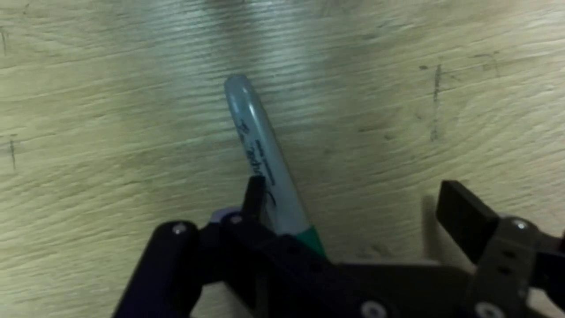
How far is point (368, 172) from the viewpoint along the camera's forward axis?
179 millimetres

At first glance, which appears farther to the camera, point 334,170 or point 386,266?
point 334,170

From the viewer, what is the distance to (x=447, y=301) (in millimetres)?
82

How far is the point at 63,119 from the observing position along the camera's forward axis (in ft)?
0.582

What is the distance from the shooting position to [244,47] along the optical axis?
182 millimetres

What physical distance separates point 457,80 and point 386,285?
0.143m

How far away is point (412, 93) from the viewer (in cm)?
18.2

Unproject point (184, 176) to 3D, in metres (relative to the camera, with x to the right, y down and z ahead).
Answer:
(-0.055, 0.009, 0.177)

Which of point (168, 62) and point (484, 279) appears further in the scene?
point (168, 62)

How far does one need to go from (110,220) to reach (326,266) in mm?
138

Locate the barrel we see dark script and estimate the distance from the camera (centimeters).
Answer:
(252, 155), 16.3 centimeters

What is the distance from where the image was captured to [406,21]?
18.4 cm

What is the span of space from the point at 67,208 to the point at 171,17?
11.9 cm

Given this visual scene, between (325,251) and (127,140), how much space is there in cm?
12.4

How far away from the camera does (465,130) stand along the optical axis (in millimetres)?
182

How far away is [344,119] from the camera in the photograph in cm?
18.1

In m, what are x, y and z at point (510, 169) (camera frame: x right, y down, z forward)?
(0.126, 0.006, 0.181)
